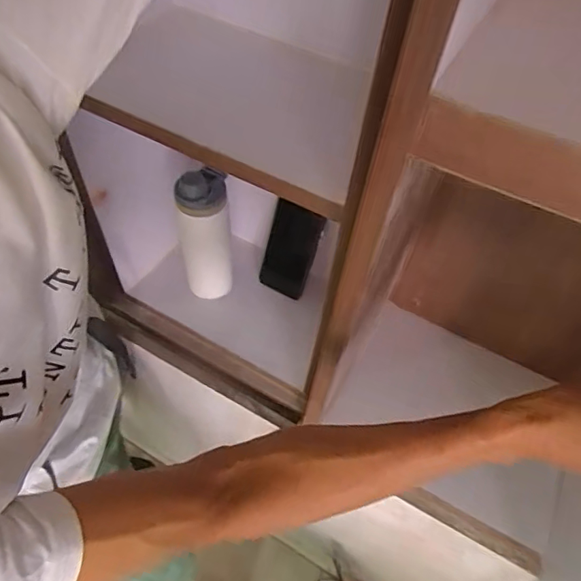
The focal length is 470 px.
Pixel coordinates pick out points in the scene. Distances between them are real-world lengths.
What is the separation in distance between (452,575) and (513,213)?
551 millimetres

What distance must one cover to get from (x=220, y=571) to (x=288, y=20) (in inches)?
46.84

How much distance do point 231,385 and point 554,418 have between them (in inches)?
17.59

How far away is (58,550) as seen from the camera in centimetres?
25.1

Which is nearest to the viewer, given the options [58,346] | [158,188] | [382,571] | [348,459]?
[58,346]

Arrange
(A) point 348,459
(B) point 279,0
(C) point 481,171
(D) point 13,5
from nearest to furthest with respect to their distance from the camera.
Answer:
(D) point 13,5, (C) point 481,171, (A) point 348,459, (B) point 279,0

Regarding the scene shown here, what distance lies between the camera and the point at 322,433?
1.268 ft

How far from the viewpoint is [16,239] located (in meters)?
0.24

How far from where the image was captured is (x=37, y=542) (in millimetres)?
246

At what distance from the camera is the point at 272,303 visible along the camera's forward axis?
29.61 inches

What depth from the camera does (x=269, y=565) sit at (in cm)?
115.3

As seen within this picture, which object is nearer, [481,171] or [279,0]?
[481,171]

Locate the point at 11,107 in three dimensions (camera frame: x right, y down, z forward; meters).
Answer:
(-0.130, -0.085, 0.220)

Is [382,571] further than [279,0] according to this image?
Yes

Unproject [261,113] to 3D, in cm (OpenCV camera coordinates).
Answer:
(-3.7, -22.5, 61.2)

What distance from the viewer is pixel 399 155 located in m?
0.29

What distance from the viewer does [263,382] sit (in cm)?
68.3

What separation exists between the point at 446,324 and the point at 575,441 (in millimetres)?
397

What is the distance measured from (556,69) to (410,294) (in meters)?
0.44

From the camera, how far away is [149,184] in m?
0.69

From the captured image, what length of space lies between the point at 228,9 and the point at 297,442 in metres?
0.44

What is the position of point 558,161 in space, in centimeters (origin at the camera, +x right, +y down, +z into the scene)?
(13.2, -6.3, 24.1)

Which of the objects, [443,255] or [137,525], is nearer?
[137,525]
